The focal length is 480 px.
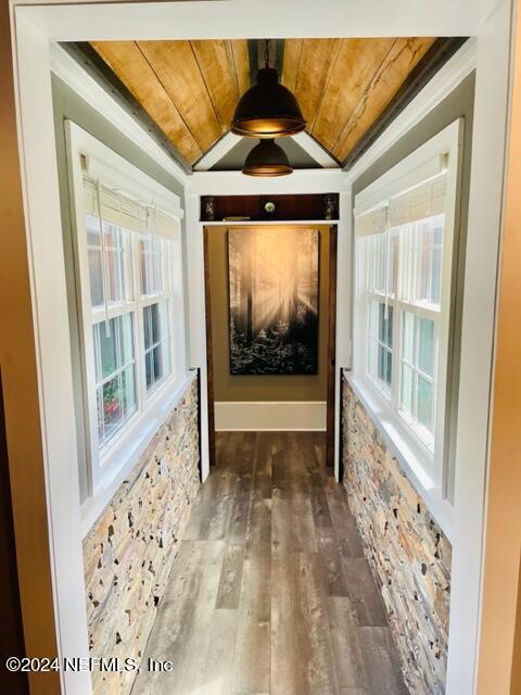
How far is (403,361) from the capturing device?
2637 mm

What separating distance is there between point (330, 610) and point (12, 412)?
7.17ft

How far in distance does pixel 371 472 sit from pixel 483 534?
1.83 meters

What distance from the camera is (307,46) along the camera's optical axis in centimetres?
248

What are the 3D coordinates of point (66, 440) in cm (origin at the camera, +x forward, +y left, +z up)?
(133, 53, -26)

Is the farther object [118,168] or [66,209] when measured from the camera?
[118,168]

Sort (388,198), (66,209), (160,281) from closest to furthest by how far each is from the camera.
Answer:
(66,209) < (388,198) < (160,281)

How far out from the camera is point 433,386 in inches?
85.2

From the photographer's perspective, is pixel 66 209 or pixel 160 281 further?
pixel 160 281

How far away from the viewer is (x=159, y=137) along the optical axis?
2.72 meters

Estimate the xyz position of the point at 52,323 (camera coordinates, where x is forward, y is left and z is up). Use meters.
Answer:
(1.25, 0.54, 0.06)

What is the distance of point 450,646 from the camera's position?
1403mm

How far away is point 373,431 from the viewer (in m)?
2.95

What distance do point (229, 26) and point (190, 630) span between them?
104 inches

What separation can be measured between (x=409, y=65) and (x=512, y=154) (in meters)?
1.11

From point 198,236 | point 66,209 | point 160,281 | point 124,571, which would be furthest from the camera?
point 198,236

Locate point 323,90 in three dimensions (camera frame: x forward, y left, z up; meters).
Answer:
(2.82, -0.37, 1.49)

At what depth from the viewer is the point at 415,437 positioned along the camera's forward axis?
229cm

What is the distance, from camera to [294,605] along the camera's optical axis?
2.70 m

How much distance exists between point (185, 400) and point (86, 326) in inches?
75.6

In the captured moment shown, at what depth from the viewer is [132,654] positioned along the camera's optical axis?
2.20 metres

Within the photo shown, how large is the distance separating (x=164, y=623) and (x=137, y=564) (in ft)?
1.64

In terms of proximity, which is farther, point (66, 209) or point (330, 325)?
point (330, 325)
